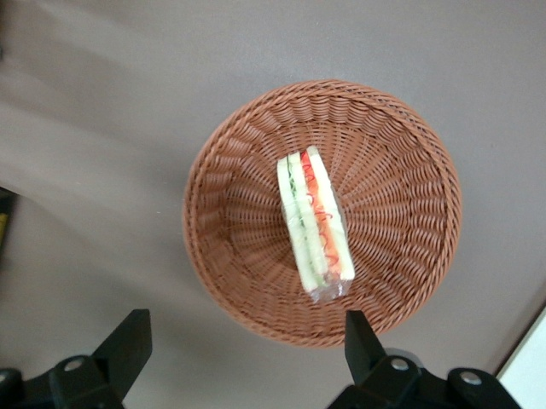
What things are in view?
A wrapped sandwich in a wicker basket on a grey surface, with black gripper jaws and parts of other objects at the edges.
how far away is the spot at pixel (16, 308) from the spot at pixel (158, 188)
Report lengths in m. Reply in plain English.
Estimated: 0.265 m.
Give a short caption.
Packaged sandwich in a woven basket
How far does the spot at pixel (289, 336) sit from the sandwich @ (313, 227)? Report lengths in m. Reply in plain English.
Close to 0.153 m.
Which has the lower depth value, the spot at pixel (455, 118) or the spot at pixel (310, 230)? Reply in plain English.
It's the spot at pixel (310, 230).
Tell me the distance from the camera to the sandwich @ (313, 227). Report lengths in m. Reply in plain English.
0.304 m.
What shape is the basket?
Round
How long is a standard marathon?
About 42.2 kilometres
